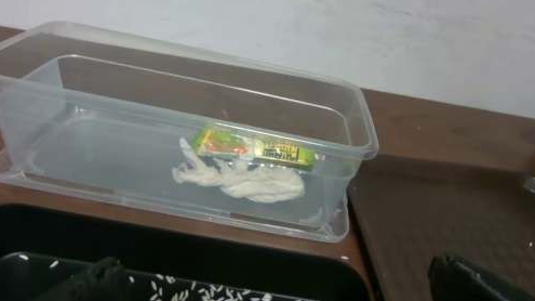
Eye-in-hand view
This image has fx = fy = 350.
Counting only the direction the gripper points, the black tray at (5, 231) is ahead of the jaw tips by 0.115 m.
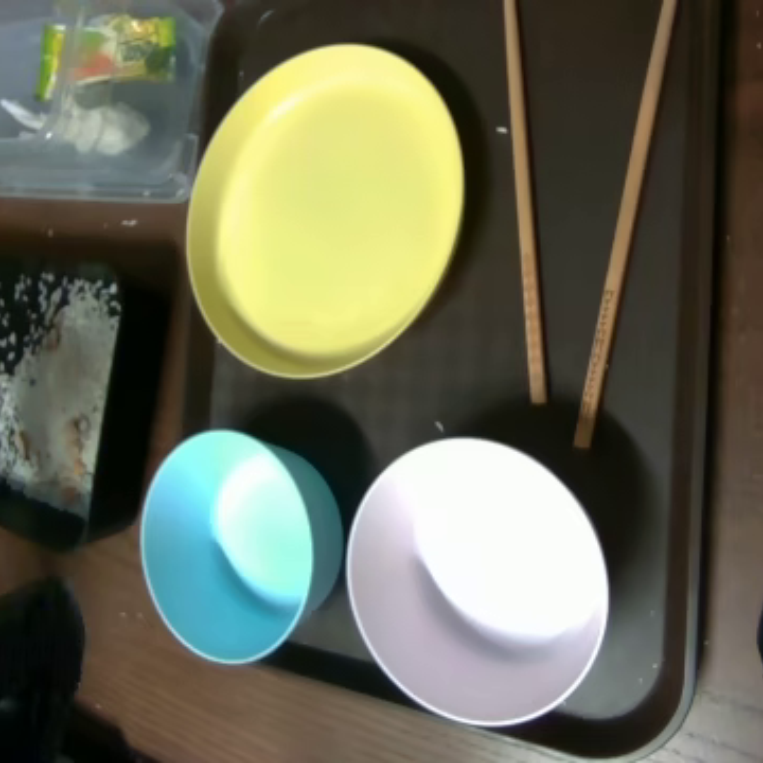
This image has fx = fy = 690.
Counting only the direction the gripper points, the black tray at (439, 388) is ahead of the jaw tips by 0.247 m.
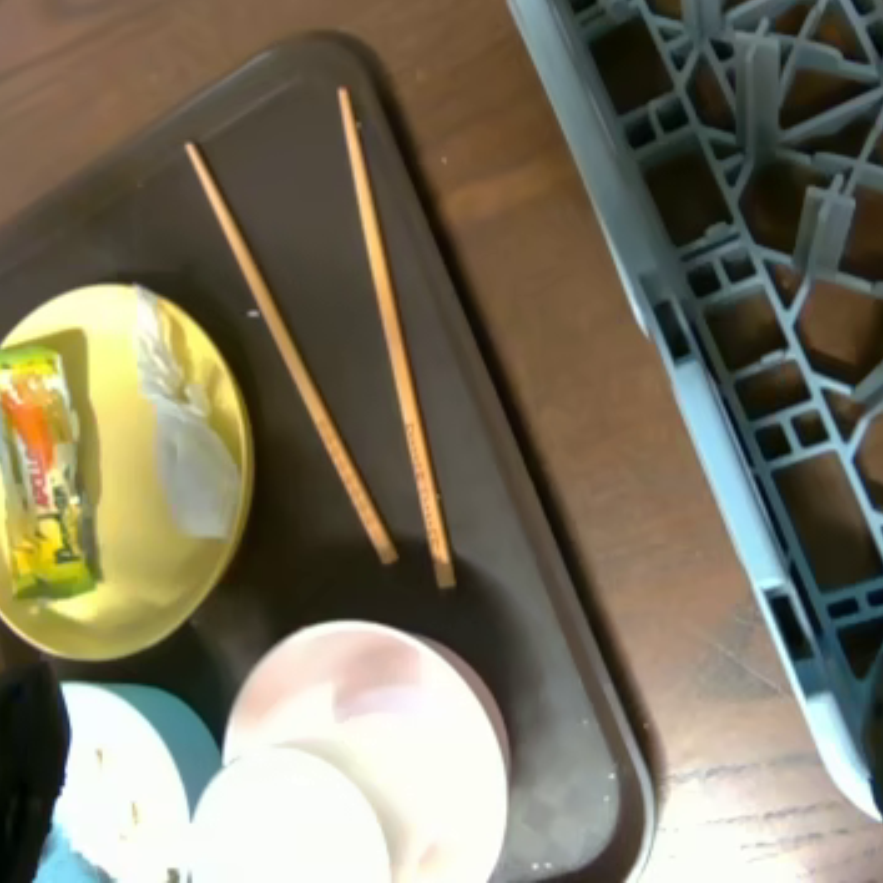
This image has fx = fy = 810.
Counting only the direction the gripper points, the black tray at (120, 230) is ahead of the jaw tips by 0.360 m.
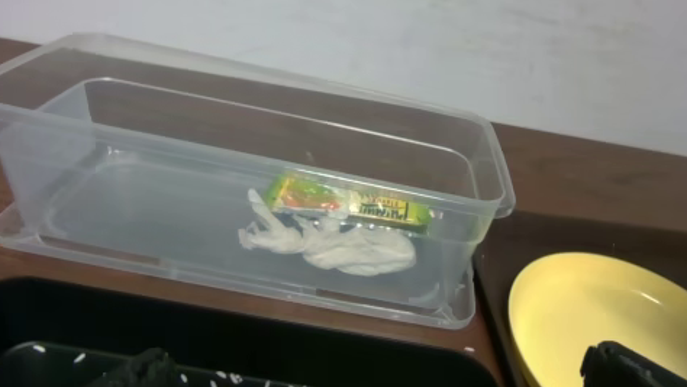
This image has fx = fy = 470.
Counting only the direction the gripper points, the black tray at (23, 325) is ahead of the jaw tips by 0.116 m.
